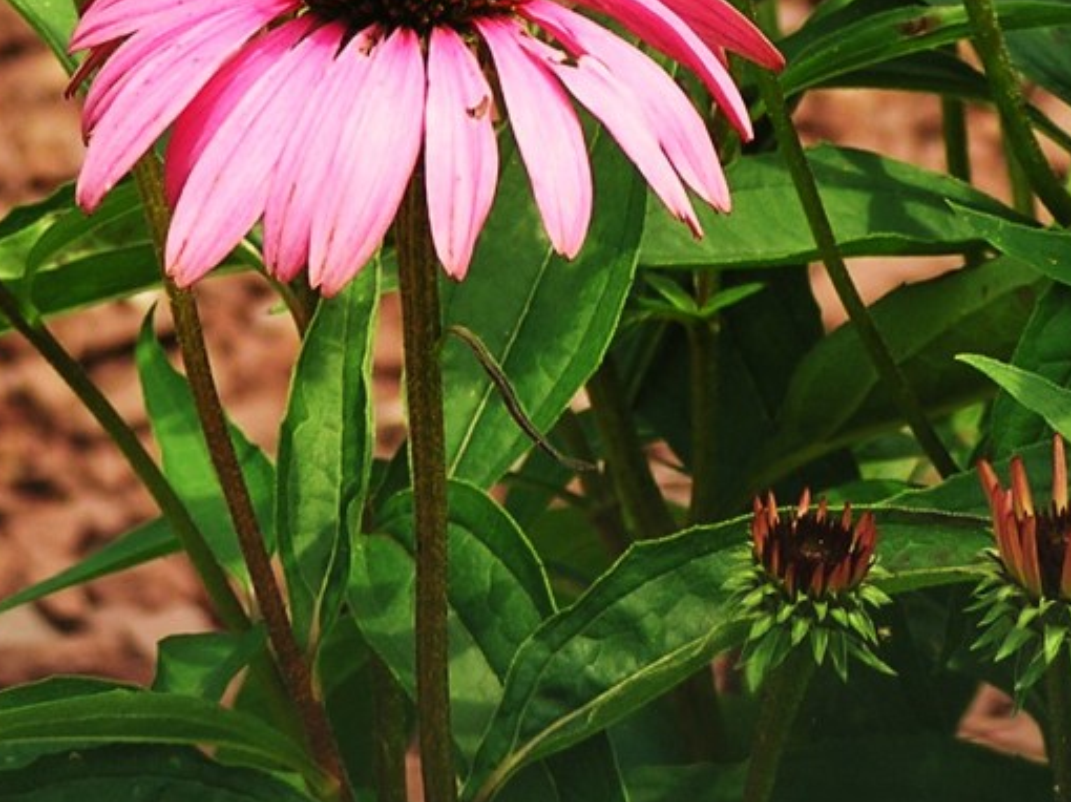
| width across the pink petal with notched tip seen at x=460, y=150 (cm) | 0.9 |
